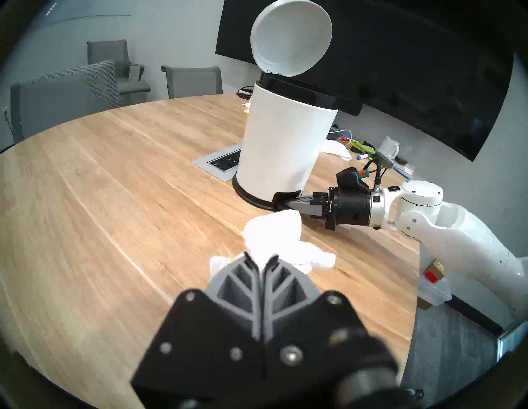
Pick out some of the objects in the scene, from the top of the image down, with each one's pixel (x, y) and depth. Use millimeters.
1. gray mesh chair: [116, 51]; 1653 mm
2. gray mesh chair: [181, 82]; 983 mm
3. white trash can: [289, 120]; 334 mm
4. white mug: [389, 148]; 969 mm
5. brown cardboard box: [436, 271]; 1121 mm
6. clear plastic bin: [436, 294]; 1110 mm
7. brown cardboard box: [422, 304]; 1201 mm

